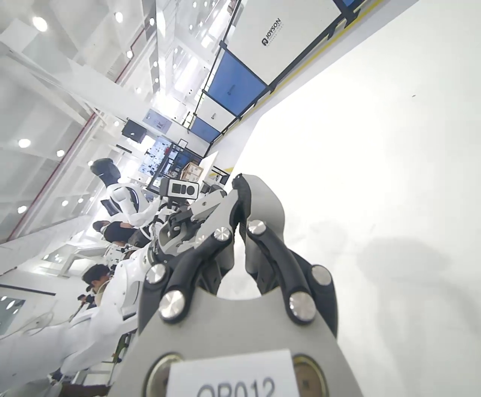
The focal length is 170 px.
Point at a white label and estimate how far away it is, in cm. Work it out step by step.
Location: (266, 374)
Opposite edges: (169, 373), (294, 373)
Span in the image = 294 - 169 = 125 px
True span ~ 3.3 cm
Distance from the camera = focal length * true span / span in the image = 170 * 3.3 / 125 = 4.5 cm
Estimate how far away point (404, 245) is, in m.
0.16
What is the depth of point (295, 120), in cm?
45.1
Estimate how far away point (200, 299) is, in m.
0.06
